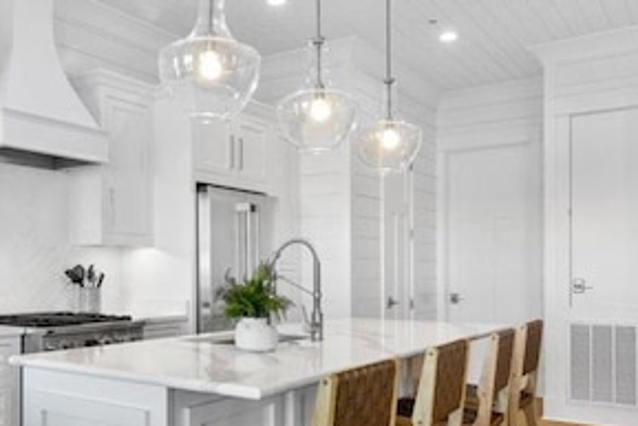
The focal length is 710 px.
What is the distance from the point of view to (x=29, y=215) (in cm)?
416

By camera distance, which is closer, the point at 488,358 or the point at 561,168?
the point at 488,358

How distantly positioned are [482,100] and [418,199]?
3.81 feet

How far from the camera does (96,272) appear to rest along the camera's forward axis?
4.60 meters

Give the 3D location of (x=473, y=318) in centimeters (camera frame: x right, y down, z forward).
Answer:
(150, 109, 742)

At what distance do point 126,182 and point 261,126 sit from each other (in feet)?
4.36

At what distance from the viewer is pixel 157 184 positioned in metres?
4.75

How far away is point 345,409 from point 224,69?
63.2 inches

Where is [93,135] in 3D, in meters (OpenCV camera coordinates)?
(-1.34, -0.46, 4.14)

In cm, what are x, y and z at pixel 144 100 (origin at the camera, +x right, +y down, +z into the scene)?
(-117, -75, 473)

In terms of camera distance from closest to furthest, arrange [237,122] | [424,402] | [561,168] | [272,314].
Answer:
1. [424,402]
2. [272,314]
3. [237,122]
4. [561,168]

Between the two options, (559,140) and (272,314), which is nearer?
(272,314)

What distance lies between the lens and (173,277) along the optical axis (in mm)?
4693

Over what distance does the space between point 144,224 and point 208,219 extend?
433mm

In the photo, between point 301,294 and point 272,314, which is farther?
point 301,294

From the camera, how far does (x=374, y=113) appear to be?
6256 millimetres

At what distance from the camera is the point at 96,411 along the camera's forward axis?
2010 mm

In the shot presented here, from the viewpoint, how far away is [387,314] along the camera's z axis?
20.6 feet

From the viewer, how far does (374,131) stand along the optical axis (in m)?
4.28

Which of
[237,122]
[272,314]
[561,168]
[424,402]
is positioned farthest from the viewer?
[561,168]

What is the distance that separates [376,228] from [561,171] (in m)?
1.51

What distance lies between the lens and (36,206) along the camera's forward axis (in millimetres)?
4212

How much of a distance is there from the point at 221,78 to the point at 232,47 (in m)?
0.12
